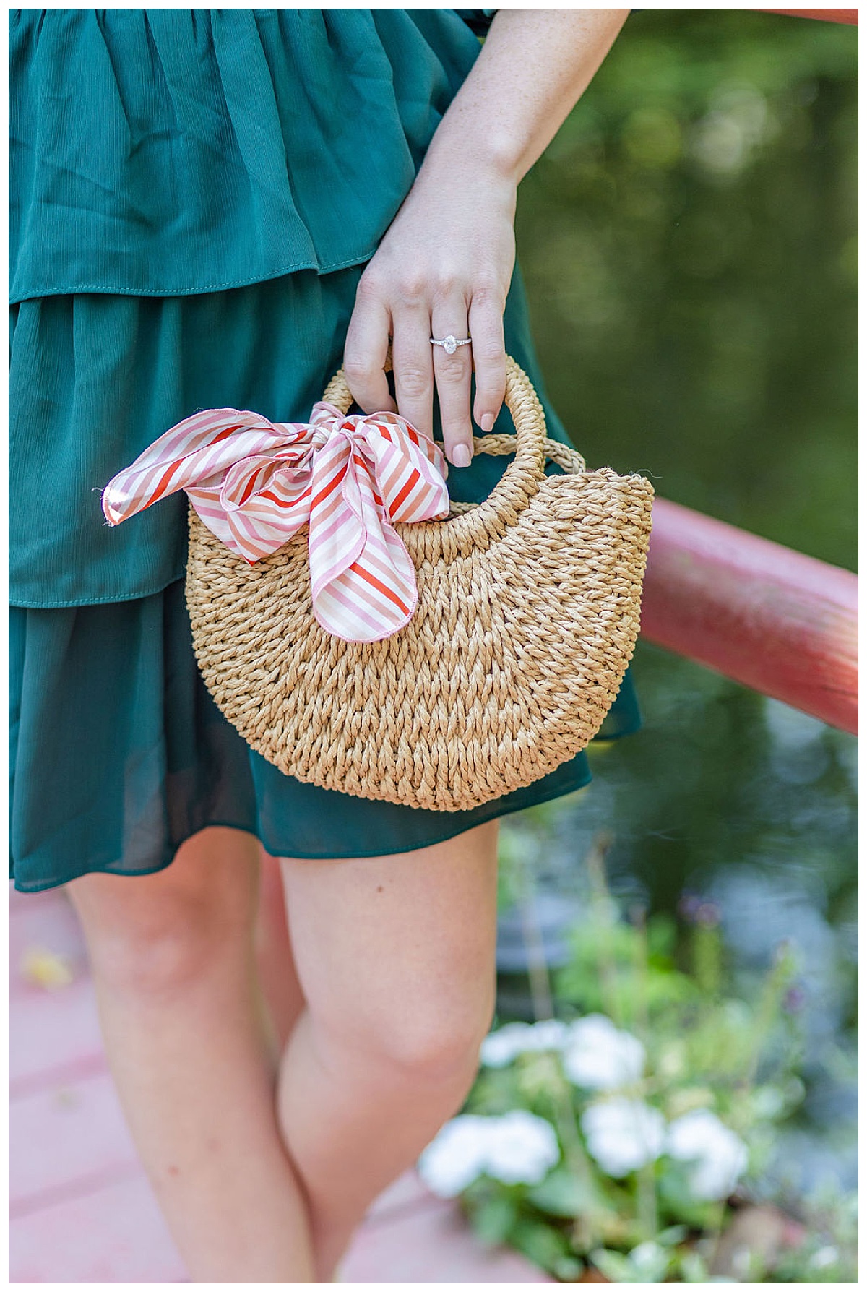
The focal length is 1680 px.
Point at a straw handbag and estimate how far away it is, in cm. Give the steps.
Position in the image: (457, 646)
Opposite edges: (229, 720), (644, 553)
Apparent span = sqrt((644 - 229)^2 + (720 - 553)^2) = 447 px
True span: about 24.1 cm
Distance = focal length * true span / apparent span = 1680 * 24.1 / 447 = 90.6 cm
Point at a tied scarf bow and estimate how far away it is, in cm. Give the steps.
Position in the image: (299, 493)
Opposite edges: (146, 450), (443, 517)
Apparent span = sqrt((443 - 146)^2 + (517 - 450)^2) = 304 px
True span: about 16.5 cm
Distance = focal length * true span / apparent span = 1680 * 16.5 / 304 = 91.2 cm
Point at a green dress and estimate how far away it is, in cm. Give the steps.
Position in the image: (170, 326)
Opposite edges: (139, 868), (235, 9)
Apparent span = sqrt((235 - 139)^2 + (868 - 9)^2) = 864 px
True span: about 48.9 cm
Distance = focal length * true span / apparent span = 1680 * 48.9 / 864 = 95.1 cm
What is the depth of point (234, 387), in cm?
95.5
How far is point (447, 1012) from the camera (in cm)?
99.3
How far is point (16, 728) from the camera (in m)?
0.989
